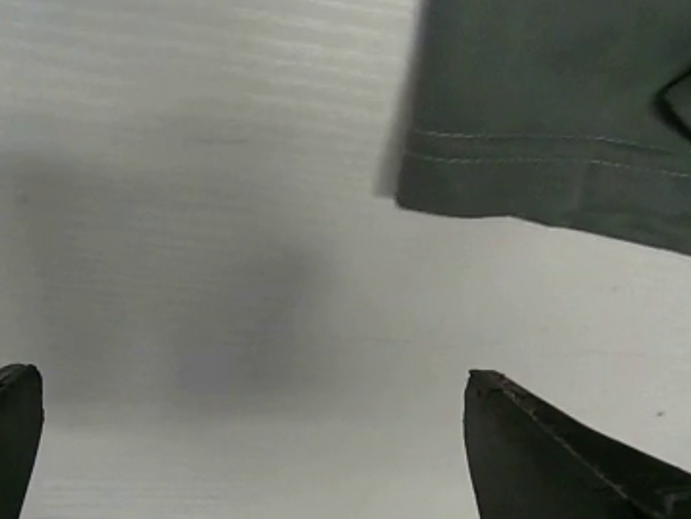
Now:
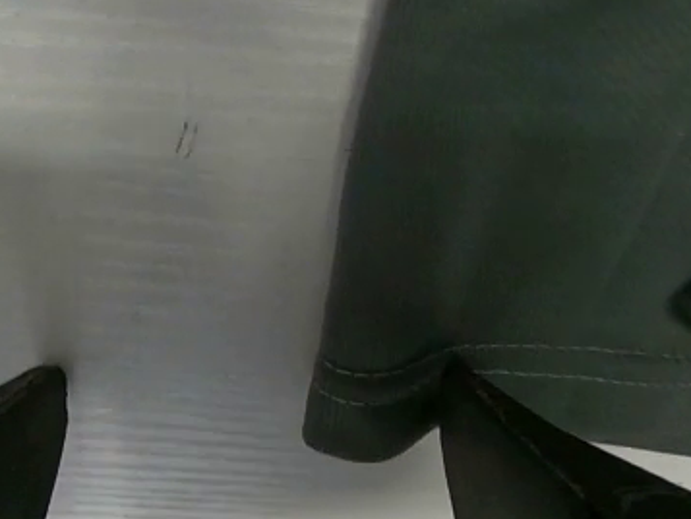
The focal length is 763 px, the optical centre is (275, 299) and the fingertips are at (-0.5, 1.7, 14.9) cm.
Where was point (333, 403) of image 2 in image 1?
[426, 162]
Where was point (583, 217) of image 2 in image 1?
[591, 26]
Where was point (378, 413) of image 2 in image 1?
[465, 171]
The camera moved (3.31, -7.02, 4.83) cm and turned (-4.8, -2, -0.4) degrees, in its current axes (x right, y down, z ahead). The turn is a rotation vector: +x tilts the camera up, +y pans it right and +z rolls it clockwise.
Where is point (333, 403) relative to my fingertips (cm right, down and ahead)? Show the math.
Same point in image 1: (426, 162)
Lens distortion: small
Without the rotation = (426, 162) rotated by (4.8, 2, 0.4) degrees = (458, 95)
Shift in y = 95 - 403 = -308 px
Pixels from centre = 95 - 299 = -204 px
Depth = (focal length × move down - pixels from centre × move ahead) / shift = (763 × (-7.02) - (-204) × 4.83) / (-308) = (-5356.26 - (-985.32)) / (-308) = -4370.94 / (-308) = 14.2 cm
Right of the camera = (x - centre x) × depth / focal length = (333 - 275) × 14.2 / 763 = 1.1 cm
Down from the camera = (y - centre y) × depth / focal length = (403 - 299) × 14.2 / 763 = 1.9 cm
Offset = (right, down, depth) - fingertips = (1.1, 1.9, 14.2) - (-0.5, 1.7, 14.9) = (1.6, 0.2, -0.7) cm
If I closed now, would that point be between the fingertips? yes
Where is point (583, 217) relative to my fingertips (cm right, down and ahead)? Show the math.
Same point in image 1: (591, 26)
Lens distortion: small
Without the rotation = (591, 26) rotated by (4.8, 2, 0.4) degrees = (637, -51)
Shift in y = -51 - 217 = -268 px
Pixels from centre = -51 - 299 = -350 px
Depth = (focal length × move down - pixels from centre × move ahead) / shift = (763 × (-7.02) - (-350) × 4.83) / (-268) = (-5356.26 - (-1690.5)) / (-268) = -3665.76 / (-268) = 13.7 cm
Right of the camera = (x - centre x) × depth / focal length = (583 - 275) × 13.7 / 763 = 5.5 cm
Down from the camera = (y - centre y) × depth / focal length = (217 - 299) × 13.7 / 763 = -1.5 cm
Offset = (right, down, depth) - fingertips = (5.5, -1.5, 13.7) - (-0.5, 1.7, 14.9) = (6.0, -3.2, -1.2) cm
If I closed now, would that point be between the fingertips? no
